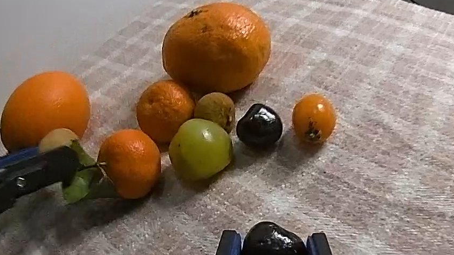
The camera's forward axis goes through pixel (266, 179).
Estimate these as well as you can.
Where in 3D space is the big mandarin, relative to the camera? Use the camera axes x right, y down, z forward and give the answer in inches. [-1.2, -2.6, 7.2]
